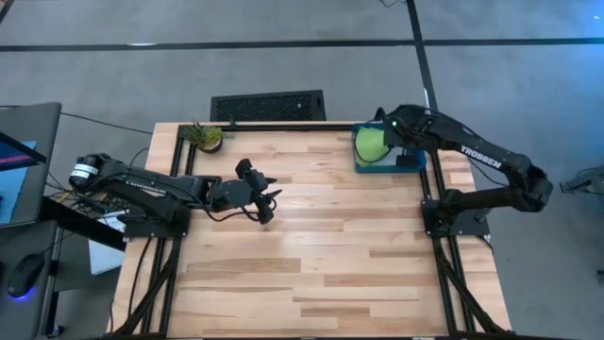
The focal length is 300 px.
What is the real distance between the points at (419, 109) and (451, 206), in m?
0.302
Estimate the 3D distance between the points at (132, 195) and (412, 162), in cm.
79.8
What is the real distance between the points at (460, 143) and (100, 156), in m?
0.835
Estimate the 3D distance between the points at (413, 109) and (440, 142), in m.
0.184
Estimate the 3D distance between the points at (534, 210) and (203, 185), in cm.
75.9
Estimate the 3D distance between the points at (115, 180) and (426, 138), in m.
0.726
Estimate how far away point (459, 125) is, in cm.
70.8
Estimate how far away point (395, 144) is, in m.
0.870
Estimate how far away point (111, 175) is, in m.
0.657
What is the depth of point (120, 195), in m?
0.780
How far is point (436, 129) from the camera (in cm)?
70.6
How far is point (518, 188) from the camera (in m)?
0.660
